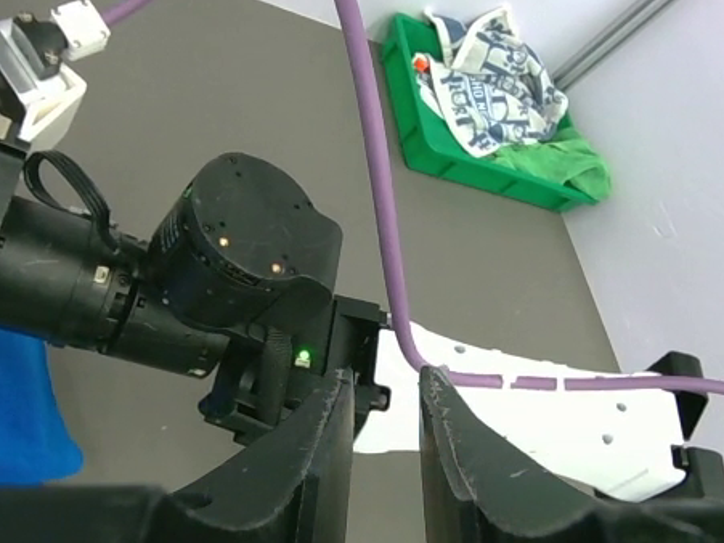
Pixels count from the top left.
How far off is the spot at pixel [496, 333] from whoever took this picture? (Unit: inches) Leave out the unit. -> 32.1
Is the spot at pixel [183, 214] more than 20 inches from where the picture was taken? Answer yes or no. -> No
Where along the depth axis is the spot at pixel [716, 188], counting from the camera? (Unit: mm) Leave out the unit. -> 901
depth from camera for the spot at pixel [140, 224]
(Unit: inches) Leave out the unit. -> 23.4
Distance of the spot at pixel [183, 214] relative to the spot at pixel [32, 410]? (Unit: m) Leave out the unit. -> 0.249
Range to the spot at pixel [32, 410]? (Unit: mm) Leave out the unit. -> 404
